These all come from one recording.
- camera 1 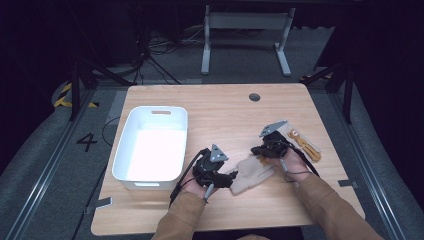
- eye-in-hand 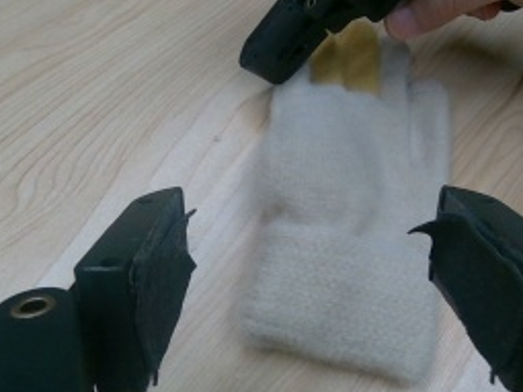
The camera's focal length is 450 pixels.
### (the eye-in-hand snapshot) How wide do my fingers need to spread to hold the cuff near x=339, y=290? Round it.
Approximately 5 cm.

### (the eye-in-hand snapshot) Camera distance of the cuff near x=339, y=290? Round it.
Approximately 17 cm.

